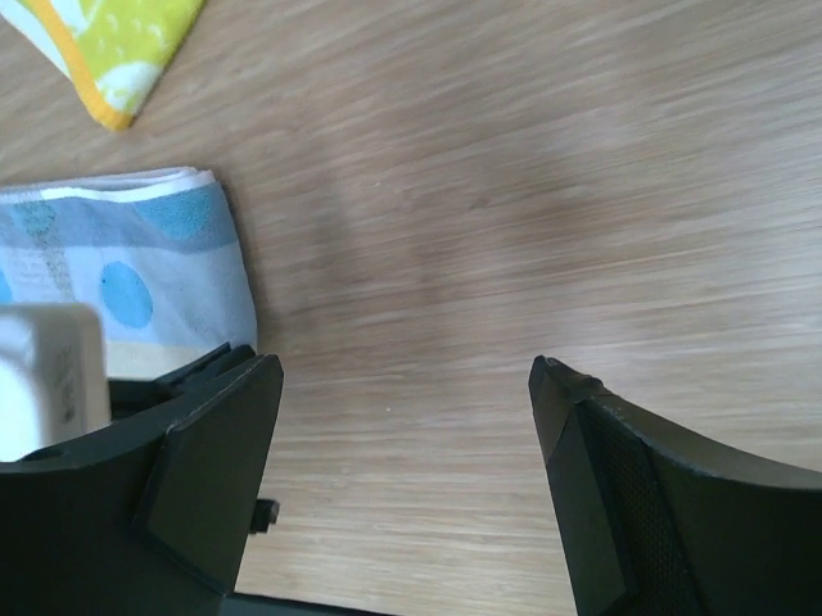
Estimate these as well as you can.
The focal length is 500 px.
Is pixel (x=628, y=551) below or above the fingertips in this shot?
Below.
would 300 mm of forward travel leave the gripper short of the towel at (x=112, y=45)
No.
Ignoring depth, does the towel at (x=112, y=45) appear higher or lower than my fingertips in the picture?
Higher.
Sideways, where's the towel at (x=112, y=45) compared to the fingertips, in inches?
left: 6.2
